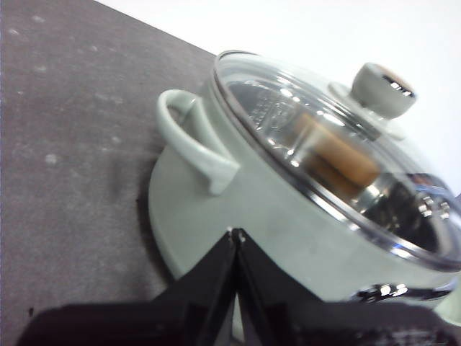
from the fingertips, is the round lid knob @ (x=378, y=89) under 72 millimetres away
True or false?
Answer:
False.
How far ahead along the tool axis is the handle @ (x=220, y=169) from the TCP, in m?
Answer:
0.053 metres.
